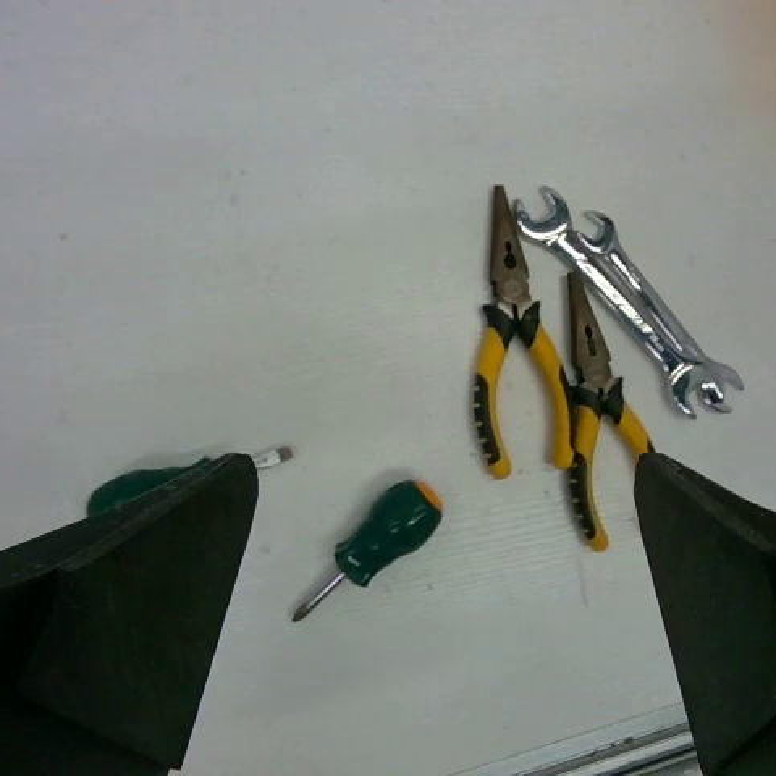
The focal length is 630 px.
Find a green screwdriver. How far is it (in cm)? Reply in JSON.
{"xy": [380, 534], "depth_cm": 31.4}
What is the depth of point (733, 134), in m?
0.400
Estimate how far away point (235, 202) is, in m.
0.331
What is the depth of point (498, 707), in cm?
35.4
